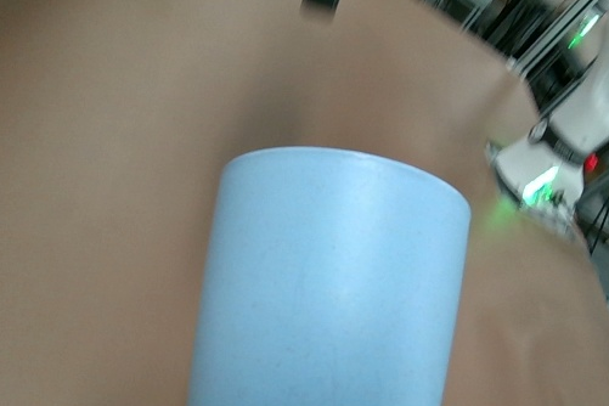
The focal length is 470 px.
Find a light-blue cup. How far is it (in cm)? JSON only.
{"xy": [322, 351], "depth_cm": 10.0}
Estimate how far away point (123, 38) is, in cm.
63.5
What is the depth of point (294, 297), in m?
0.100
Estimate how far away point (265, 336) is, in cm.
10.1
